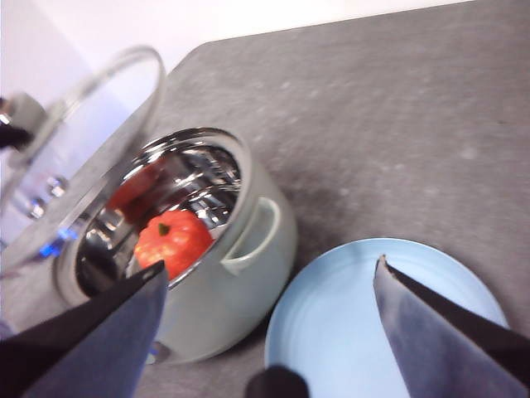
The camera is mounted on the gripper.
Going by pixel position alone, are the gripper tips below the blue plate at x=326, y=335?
no

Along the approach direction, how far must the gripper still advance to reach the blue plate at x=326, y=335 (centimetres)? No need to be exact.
17

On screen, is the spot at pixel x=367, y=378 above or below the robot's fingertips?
below

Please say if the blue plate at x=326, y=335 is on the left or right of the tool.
right

